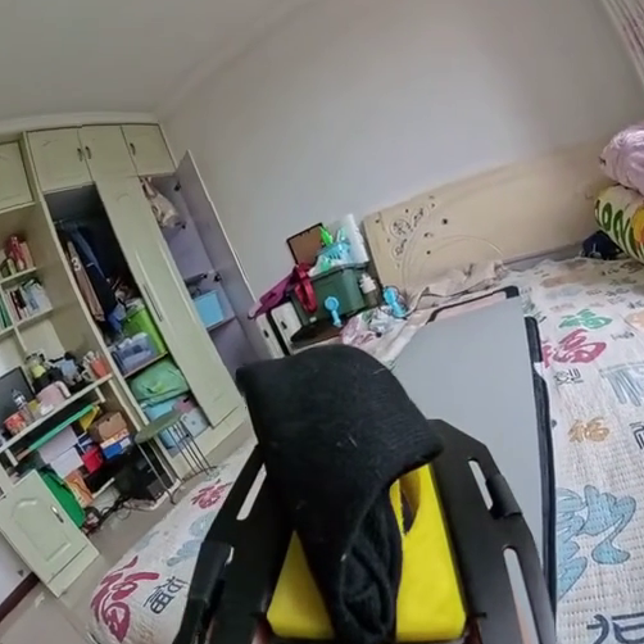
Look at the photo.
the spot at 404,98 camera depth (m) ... 2.51
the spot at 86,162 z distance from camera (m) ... 2.89
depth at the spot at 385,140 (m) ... 2.68
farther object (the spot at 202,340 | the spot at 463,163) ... spot at 202,340
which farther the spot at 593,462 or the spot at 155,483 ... spot at 155,483
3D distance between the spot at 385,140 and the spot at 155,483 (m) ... 3.18
